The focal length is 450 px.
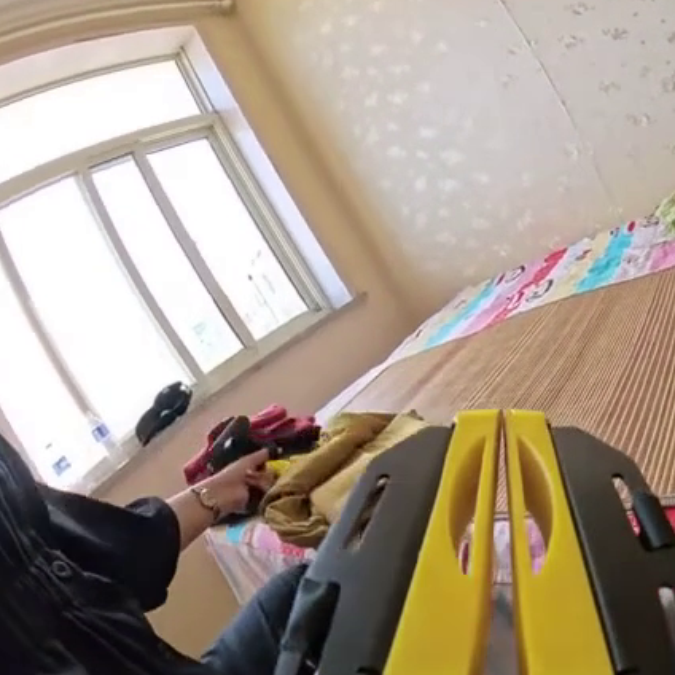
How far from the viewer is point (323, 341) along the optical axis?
2394 millimetres

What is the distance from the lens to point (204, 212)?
8.290ft

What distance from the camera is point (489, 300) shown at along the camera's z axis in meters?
1.78

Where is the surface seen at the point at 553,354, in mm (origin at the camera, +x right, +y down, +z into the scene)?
(429, 25, 834)

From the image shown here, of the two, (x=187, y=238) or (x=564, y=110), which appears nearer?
(x=564, y=110)

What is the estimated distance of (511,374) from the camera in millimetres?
871

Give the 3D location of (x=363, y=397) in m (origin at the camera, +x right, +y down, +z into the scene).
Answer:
(0.087, 0.203, 1.559)

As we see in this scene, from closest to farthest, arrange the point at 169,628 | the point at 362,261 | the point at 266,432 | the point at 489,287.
the point at 266,432 → the point at 169,628 → the point at 489,287 → the point at 362,261

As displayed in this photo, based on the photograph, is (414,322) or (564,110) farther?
(414,322)

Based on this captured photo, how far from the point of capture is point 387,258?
2.65m

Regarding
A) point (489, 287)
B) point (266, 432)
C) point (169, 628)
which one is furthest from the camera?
point (489, 287)

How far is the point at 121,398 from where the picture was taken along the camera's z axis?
2012mm

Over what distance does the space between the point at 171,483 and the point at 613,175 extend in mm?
2241

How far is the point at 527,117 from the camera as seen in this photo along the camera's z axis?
5.658 ft

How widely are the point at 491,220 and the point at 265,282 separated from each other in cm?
125.4

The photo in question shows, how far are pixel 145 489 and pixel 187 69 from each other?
242.7cm

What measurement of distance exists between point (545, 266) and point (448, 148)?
782 mm

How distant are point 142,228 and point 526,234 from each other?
6.288 feet

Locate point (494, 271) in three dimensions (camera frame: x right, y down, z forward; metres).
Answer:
(0.766, -0.350, 2.171)

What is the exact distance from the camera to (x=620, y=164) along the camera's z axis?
1.52 metres

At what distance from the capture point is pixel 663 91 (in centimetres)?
128.2

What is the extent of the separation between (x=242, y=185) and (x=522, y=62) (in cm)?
164.3
